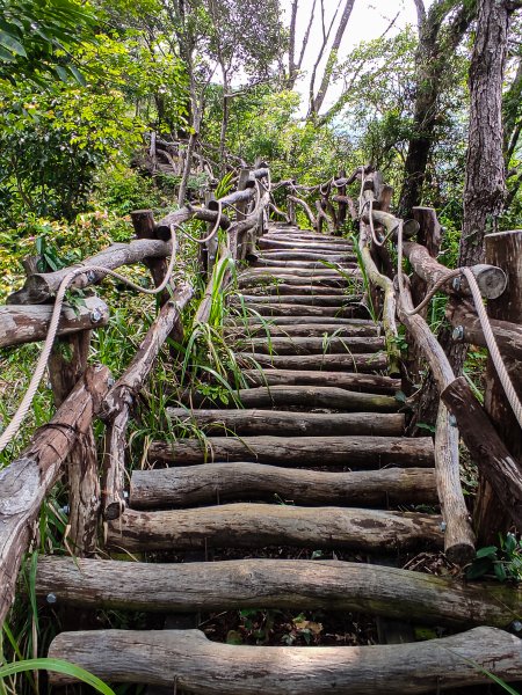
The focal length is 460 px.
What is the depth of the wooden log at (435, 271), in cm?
155.5
